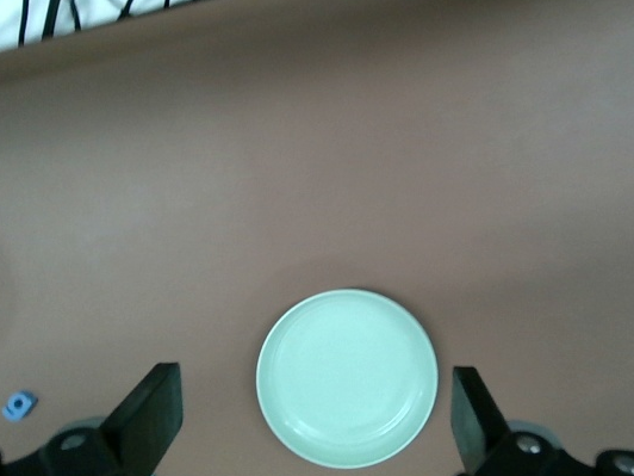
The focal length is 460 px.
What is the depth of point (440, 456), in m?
0.53
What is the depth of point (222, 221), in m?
0.53
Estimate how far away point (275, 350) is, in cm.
51.6
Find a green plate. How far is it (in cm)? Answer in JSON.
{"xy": [346, 379], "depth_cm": 52.4}
